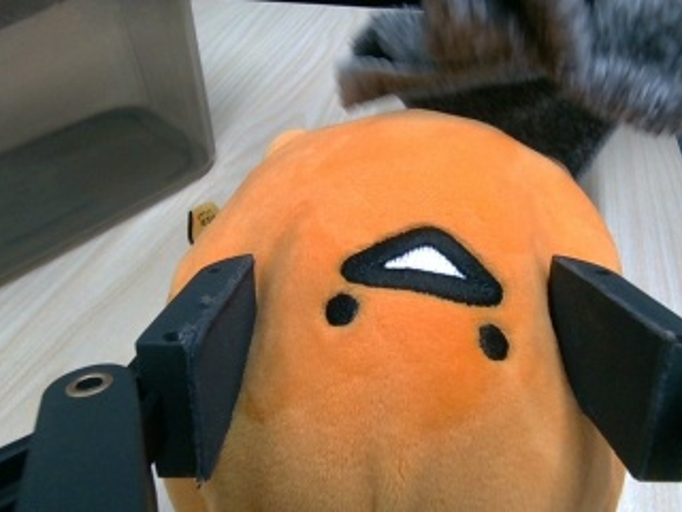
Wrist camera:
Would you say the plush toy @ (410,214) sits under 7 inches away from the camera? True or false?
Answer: True.
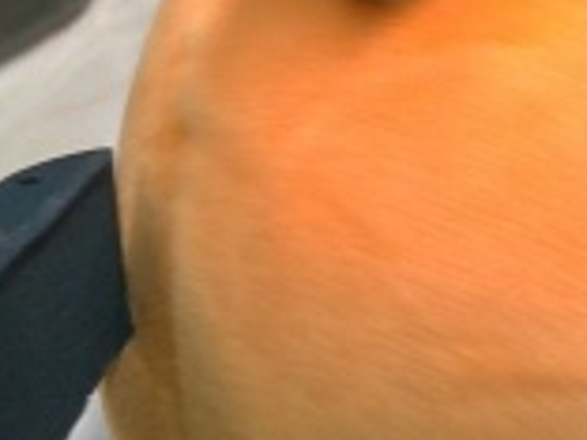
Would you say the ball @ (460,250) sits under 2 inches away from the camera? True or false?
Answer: False.
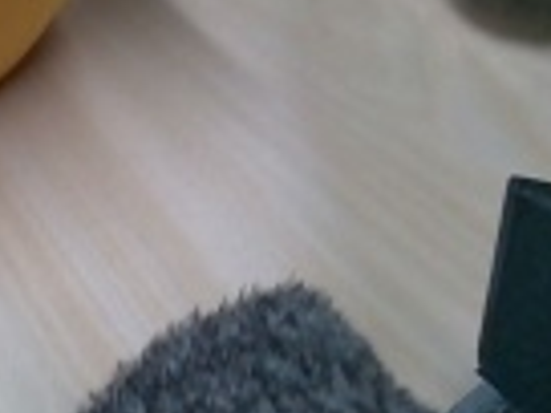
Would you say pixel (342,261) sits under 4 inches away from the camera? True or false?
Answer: False.
